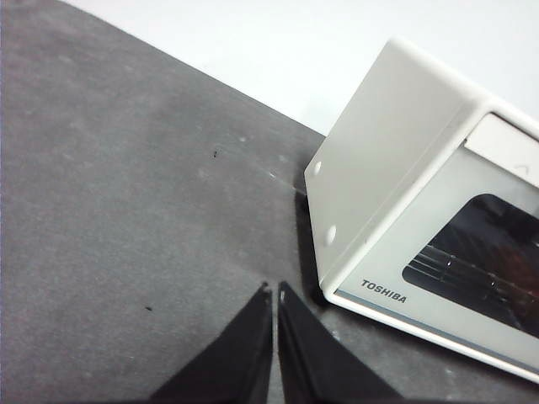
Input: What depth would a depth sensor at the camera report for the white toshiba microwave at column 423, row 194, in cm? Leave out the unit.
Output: 24.5
